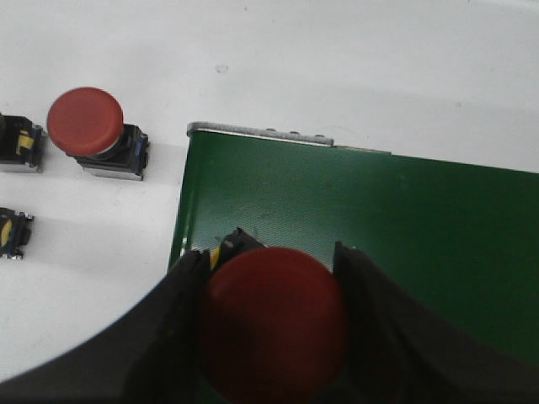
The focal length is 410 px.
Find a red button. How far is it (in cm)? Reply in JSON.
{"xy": [85, 121], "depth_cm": 21.8}
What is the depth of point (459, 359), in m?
0.068
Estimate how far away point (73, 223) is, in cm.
27.7
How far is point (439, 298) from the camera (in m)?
0.210
